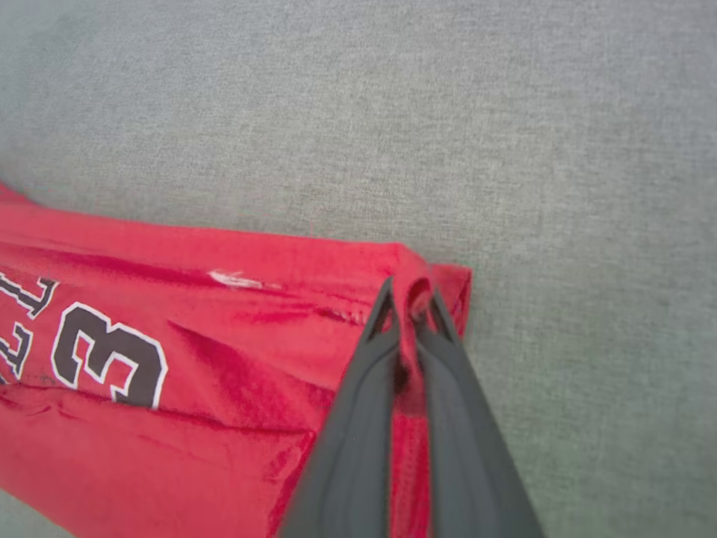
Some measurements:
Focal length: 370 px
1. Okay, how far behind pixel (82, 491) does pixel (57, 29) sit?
~131 millimeters
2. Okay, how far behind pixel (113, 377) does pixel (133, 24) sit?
~80 millimeters
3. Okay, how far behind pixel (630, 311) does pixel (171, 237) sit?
~60 millimeters
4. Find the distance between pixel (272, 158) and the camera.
~189 millimeters
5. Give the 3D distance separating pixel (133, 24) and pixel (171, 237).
~203 millimeters
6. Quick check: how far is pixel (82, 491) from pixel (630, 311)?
~259 millimeters
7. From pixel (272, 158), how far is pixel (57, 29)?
~287 millimeters
